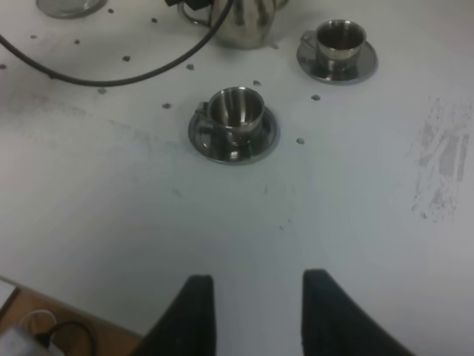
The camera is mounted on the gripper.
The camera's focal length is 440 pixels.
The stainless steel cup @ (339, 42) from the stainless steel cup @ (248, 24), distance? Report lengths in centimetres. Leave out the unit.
11.0
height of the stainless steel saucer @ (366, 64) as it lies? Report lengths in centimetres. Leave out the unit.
2.6
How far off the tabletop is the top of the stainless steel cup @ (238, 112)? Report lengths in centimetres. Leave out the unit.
4.1
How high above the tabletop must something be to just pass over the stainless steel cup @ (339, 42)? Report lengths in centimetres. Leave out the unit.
4.0
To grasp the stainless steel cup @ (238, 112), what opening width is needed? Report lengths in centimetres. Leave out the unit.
5.8
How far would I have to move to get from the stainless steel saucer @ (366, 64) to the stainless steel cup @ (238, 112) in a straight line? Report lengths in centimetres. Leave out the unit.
17.8
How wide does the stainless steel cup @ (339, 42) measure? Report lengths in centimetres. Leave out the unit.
5.1
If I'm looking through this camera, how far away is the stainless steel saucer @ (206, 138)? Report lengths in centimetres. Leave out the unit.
46.3
